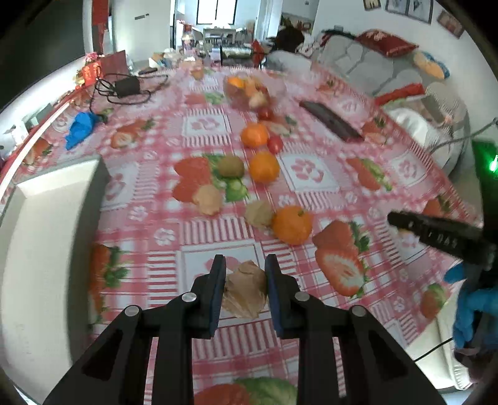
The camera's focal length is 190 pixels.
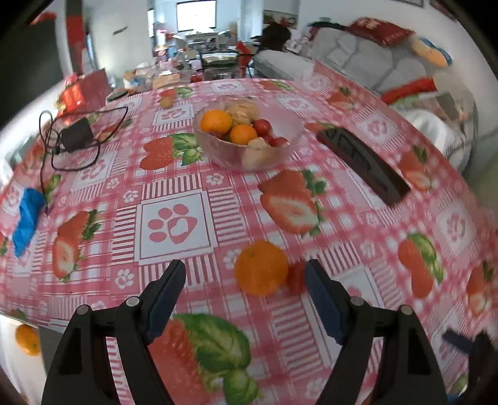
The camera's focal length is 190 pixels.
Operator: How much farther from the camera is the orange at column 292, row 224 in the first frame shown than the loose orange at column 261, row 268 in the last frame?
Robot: 40 millimeters.
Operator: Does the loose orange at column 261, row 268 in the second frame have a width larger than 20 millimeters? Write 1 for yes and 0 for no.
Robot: 1
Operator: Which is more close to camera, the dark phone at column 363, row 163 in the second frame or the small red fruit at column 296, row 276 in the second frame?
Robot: The small red fruit.
